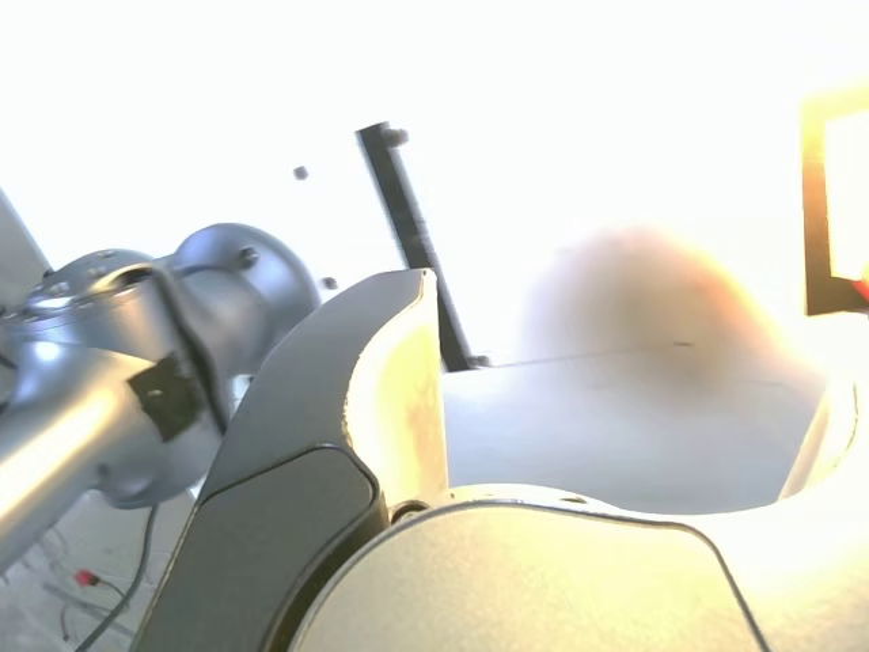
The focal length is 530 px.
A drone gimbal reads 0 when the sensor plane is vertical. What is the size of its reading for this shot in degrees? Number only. 58
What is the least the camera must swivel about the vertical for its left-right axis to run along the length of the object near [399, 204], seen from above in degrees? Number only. 70
